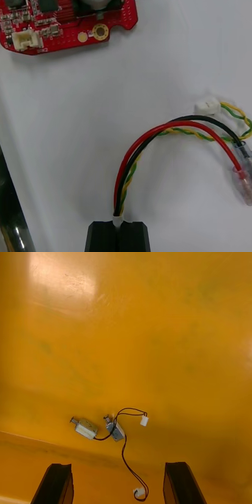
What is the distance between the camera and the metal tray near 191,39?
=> around 93 millimetres
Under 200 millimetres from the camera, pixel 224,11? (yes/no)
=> yes
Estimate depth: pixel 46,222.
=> around 115 millimetres
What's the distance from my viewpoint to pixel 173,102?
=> around 100 millimetres
